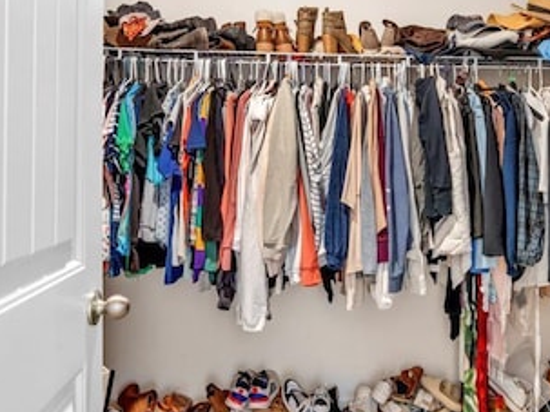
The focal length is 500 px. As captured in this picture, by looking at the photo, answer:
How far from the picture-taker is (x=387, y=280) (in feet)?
6.41

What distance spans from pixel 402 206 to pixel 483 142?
436mm

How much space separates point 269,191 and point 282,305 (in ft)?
2.83

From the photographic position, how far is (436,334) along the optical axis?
260 cm

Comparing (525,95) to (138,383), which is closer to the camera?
(525,95)

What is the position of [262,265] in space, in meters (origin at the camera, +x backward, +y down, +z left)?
(-2.00, 0.23, 0.04)

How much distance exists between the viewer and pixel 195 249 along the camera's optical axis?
2041 millimetres

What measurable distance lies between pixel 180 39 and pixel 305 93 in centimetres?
61

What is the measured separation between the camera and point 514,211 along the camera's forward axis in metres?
1.95

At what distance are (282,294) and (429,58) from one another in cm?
138

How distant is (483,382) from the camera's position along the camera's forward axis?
7.60 feet

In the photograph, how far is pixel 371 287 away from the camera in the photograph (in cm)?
211

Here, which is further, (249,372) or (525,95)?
(249,372)

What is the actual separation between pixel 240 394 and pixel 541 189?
1656mm

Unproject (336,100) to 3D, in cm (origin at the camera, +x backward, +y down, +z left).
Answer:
(-200, -43, -26)

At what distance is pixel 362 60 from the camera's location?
2.24 meters

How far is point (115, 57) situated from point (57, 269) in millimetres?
1713

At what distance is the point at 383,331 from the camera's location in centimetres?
260

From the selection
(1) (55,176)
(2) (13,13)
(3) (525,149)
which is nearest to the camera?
(2) (13,13)

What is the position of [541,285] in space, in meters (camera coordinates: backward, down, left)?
(-2.05, 0.34, -1.16)

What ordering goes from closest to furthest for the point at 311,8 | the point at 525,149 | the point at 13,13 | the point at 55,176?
the point at 13,13 → the point at 55,176 → the point at 525,149 → the point at 311,8

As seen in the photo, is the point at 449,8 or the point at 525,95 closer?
the point at 525,95

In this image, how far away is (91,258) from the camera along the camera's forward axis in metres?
0.89
